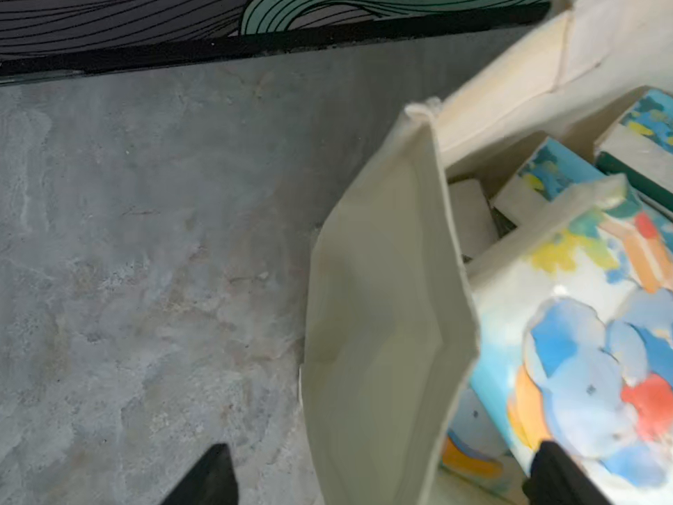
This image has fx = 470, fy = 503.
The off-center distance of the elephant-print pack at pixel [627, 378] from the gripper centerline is 9.0 cm to the right.
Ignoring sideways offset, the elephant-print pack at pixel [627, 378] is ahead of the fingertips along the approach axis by 6.2 cm.
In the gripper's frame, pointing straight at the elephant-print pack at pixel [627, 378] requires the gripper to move down.
